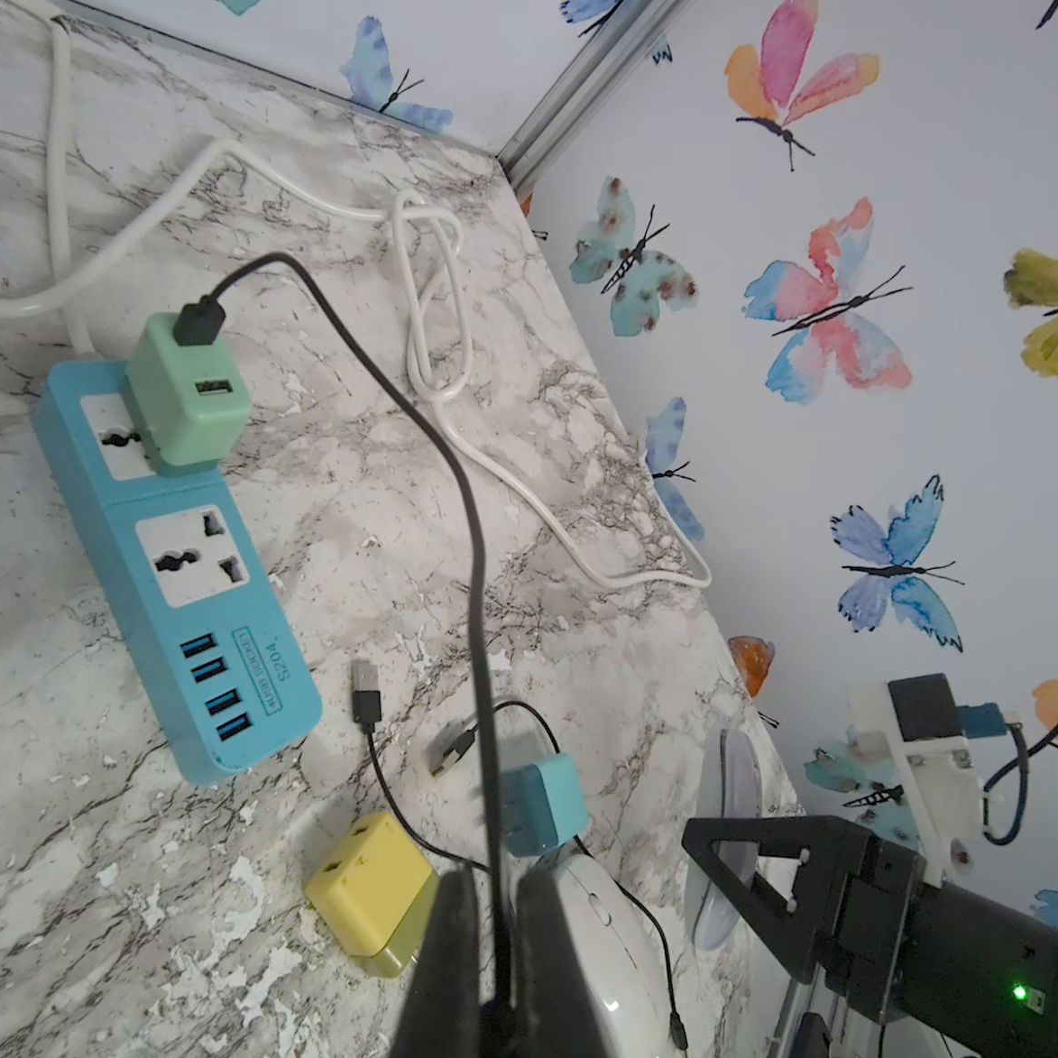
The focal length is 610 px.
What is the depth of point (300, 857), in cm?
25.7
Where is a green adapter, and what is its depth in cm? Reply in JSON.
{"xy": [185, 381], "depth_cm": 21.2}
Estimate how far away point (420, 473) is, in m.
0.383
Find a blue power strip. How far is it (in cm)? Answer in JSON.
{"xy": [233, 693], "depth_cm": 23.3}
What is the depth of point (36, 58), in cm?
29.9
